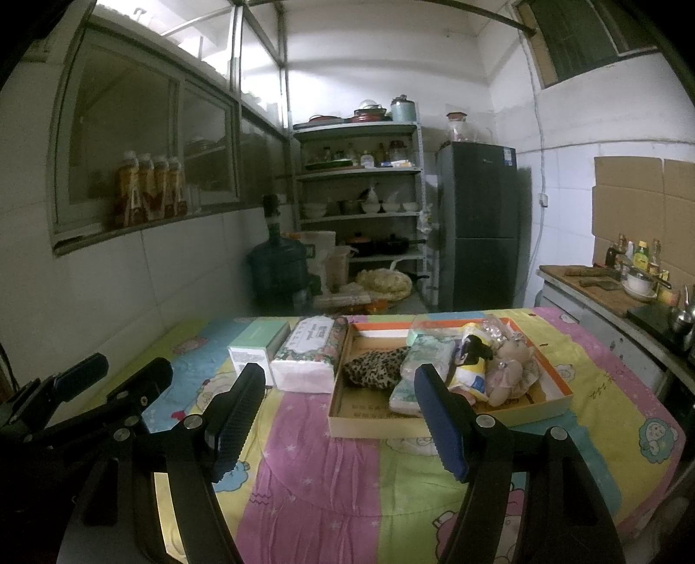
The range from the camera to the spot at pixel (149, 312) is 531 millimetres.
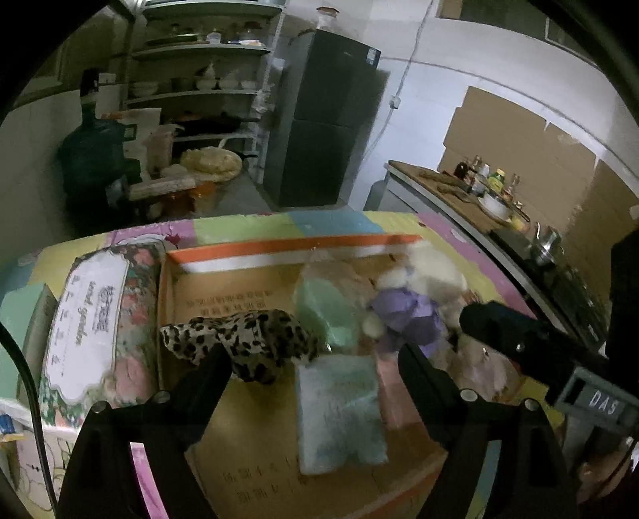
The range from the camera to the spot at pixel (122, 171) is 583 millimetres.
